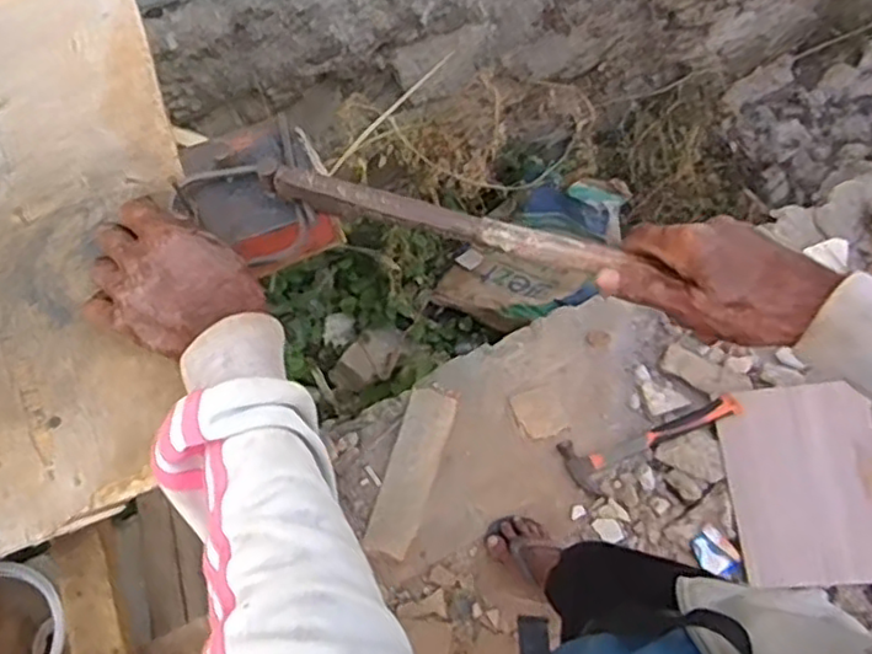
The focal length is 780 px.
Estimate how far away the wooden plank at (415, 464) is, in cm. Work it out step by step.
Opposite edges: (437, 390), (384, 555)
True span parallel to the image plane ≈ 34.0 cm
Span in the image = √((437 − 384)² + (555 − 390)²) = 173 px
Distance from the camera = focal length × true span ÷ span in the image = 780 × 34.0 ÷ 173 = 153.3 cm
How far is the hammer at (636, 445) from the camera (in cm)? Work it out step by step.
Opposite edges: (563, 461), (741, 409)
True span parallel to the image plane ≈ 35.4 cm
Span in the image = √((741 − 563)² + (461 − 409)²) = 185 px
Distance from the camera = focal length × true span ÷ span in the image = 780 × 35.4 ÷ 185 = 149.3 cm
